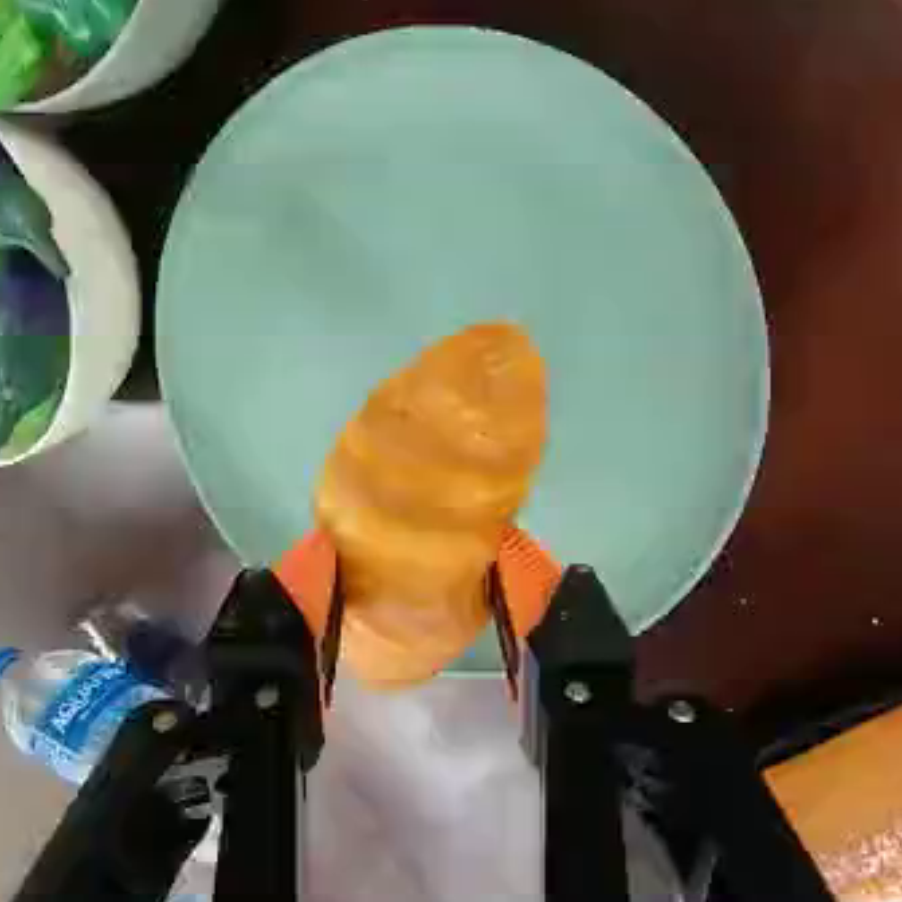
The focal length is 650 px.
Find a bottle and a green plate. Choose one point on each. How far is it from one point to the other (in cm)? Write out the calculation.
Bottle: pixel (71, 702), depth ≈ 36.9 cm
Green plate: pixel (428, 181), depth ≈ 24.2 cm
Difference in the image plane ≈ 31.7 cm
Depth difference = 36.9 − 24.2 = 12.7 cm
Total distance = √(difference in the image plane² + depth difference²) = √(31.7² + 12.7²) = 34.1 cm
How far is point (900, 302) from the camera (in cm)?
20.3
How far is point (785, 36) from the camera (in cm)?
19.5
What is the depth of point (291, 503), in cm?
30.7
